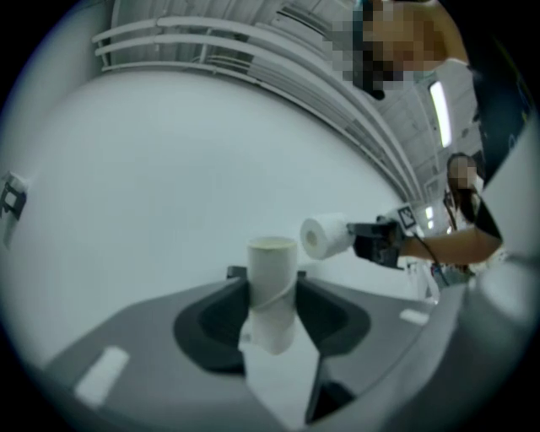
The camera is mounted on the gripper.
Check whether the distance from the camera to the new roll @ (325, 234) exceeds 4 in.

Yes

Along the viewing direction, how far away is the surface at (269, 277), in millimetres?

85 mm

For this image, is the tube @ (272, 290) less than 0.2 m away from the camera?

Yes

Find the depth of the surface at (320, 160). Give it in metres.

0.738 m

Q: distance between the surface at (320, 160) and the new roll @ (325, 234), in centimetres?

64.1 cm

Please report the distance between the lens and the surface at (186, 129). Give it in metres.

0.401 m

